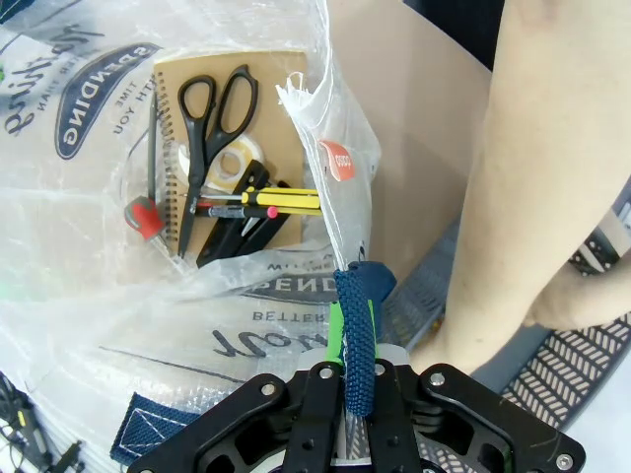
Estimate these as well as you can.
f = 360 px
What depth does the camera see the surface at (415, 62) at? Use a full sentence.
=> The surface at (415, 62) is at a depth of 35.9 centimeters.
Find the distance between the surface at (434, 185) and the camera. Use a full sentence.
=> The surface at (434, 185) has a depth from the camera of 36.5 centimeters.
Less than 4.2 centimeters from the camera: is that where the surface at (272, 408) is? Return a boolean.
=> false
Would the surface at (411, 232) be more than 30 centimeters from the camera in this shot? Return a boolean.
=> true
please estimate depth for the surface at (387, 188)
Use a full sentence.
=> The surface at (387, 188) sits 37.0 centimeters from the camera.
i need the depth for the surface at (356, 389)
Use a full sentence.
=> From where the picture was taken, the surface at (356, 389) is about 9.5 centimeters away.
